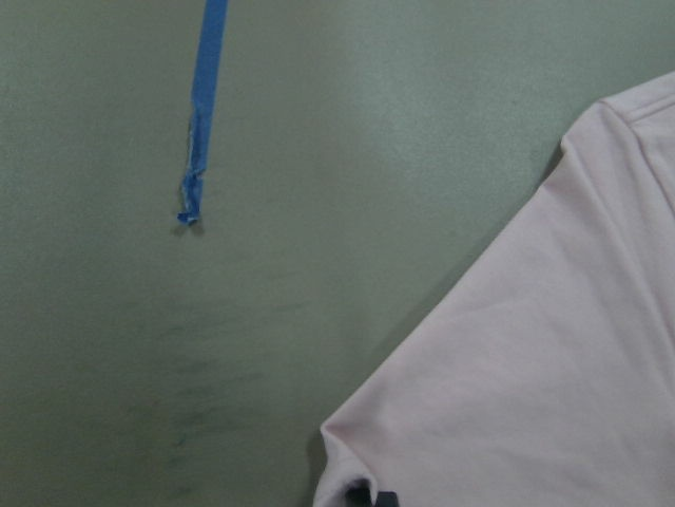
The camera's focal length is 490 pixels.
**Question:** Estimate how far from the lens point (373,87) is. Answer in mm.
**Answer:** 217

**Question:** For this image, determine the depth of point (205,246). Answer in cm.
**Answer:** 18.8

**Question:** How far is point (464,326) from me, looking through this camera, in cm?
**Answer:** 18.6

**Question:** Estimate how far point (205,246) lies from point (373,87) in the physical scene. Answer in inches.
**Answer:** 4.0

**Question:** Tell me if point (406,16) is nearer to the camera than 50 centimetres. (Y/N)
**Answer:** Y

